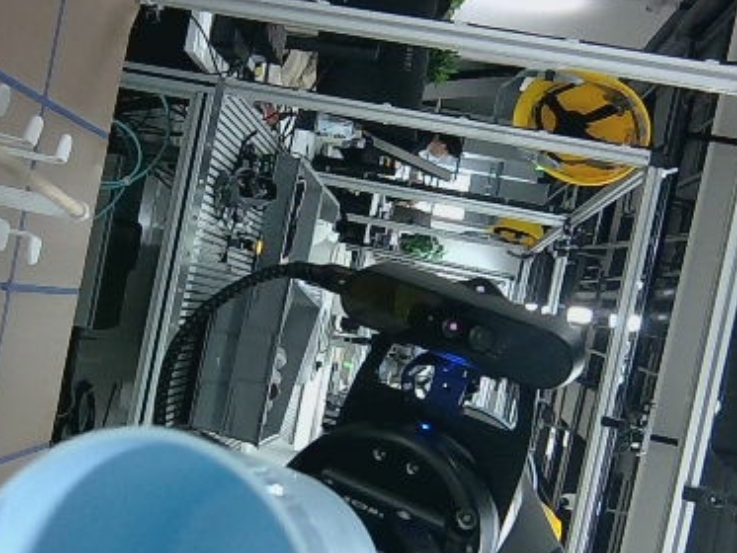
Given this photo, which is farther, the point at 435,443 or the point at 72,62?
the point at 72,62

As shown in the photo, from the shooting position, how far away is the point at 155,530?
0.650 feet

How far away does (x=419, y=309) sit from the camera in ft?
1.05

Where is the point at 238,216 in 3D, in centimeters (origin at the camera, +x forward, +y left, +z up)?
(225.8, 32.3, 14.9)

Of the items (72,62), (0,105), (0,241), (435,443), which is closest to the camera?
(435,443)

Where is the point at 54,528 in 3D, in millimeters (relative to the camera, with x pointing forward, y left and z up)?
(161, 57, -46)

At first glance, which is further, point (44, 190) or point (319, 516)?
point (44, 190)

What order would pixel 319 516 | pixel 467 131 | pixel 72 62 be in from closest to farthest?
pixel 319 516
pixel 72 62
pixel 467 131

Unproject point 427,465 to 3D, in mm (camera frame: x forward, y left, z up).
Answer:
(298, -19, -61)

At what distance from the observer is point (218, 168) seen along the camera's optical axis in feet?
6.79

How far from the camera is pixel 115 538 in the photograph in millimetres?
187

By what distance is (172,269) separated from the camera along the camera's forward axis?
194.5 centimetres

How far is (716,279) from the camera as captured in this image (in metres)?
1.38

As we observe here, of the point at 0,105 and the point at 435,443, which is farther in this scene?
the point at 0,105

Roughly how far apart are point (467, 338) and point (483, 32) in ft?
3.62

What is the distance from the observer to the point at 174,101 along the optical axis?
6.789ft

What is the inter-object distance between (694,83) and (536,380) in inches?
44.22

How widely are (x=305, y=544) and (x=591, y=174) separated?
1.95 meters

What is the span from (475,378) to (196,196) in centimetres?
171.3

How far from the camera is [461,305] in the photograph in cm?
31.9

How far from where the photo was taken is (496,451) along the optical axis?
0.33 m

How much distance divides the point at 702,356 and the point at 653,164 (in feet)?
2.14

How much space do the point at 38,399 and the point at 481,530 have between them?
3.647ft
